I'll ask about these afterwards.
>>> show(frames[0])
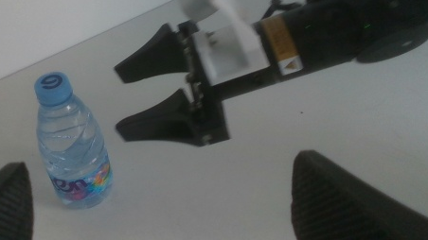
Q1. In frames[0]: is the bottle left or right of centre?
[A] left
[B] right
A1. A

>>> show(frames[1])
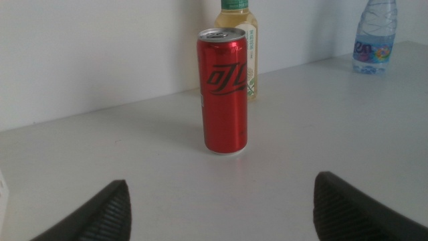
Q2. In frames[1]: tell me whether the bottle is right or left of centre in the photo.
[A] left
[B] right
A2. B

